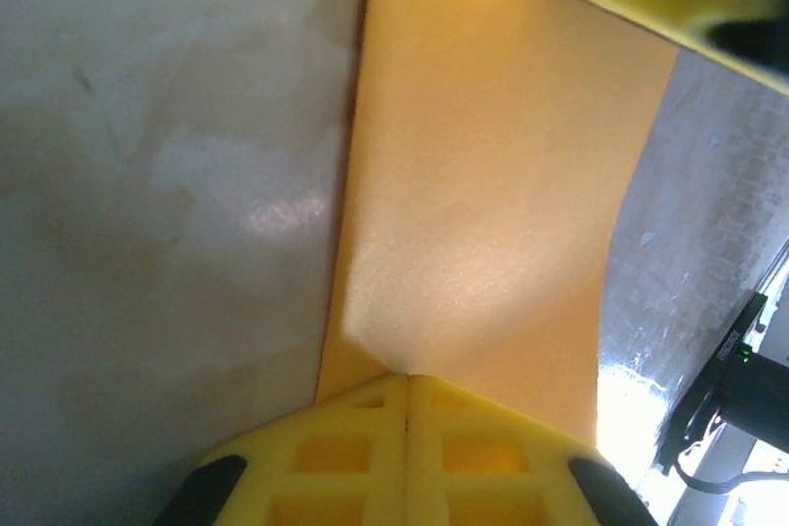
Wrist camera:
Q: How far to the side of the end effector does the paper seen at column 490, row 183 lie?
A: Approximately 1.5 centimetres right.
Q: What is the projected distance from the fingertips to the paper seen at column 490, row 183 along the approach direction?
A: Close to 1.4 centimetres.
